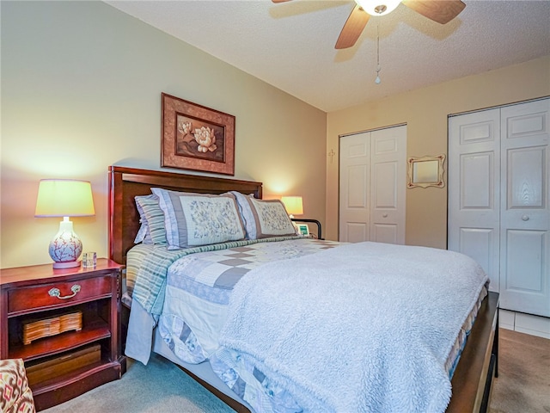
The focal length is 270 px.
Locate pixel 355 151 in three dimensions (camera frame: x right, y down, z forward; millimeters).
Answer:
(1223, -844, 4156)

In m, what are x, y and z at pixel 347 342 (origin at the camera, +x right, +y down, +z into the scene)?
(0.21, 0.39, 0.79)

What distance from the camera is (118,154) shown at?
2.13 m

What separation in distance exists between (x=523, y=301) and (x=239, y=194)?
125 inches

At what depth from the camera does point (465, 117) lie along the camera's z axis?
10.6ft

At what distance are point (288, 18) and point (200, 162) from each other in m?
1.45

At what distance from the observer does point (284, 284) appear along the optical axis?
106cm

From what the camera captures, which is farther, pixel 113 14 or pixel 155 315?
pixel 113 14

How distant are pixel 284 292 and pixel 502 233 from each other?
317 centimetres

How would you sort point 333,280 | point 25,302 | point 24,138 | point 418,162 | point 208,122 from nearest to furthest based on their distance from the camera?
point 333,280 < point 25,302 < point 24,138 < point 208,122 < point 418,162

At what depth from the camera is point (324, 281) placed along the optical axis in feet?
3.38

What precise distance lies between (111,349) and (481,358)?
1925 mm

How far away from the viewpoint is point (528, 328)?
2.55 metres

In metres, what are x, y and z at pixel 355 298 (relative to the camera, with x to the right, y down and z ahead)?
(0.26, 0.30, 0.89)

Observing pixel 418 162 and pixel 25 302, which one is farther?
pixel 418 162

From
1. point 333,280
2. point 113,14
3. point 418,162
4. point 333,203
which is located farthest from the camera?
point 333,203

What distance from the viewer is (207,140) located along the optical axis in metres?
2.73

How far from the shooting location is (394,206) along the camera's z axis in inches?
148

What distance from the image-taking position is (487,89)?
10.0ft

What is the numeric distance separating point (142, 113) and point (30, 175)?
2.98 feet

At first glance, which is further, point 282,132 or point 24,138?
point 282,132

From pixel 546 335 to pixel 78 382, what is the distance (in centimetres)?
358

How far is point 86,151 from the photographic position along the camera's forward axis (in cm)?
196
